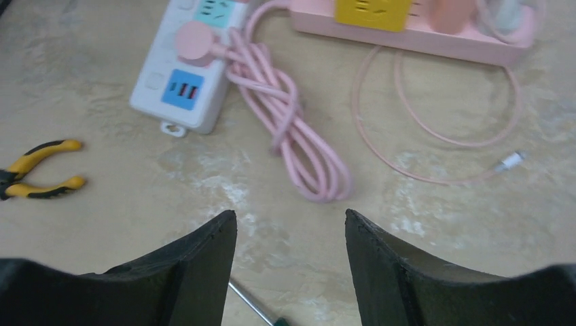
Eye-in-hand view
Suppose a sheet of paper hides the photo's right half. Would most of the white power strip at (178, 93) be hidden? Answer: No
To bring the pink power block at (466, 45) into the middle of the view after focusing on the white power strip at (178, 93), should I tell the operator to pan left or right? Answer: Right
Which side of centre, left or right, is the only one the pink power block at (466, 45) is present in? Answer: Right
